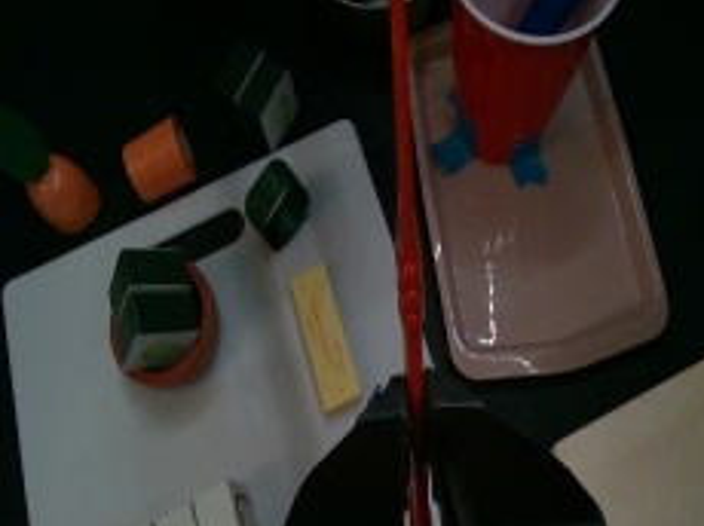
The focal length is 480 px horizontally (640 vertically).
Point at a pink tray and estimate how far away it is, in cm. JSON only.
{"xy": [564, 276], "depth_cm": 33.1}
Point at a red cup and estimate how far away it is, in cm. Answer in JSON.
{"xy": [509, 84], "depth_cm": 28.0}
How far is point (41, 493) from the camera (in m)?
0.314
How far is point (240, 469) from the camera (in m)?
0.310
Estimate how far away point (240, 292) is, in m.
0.343
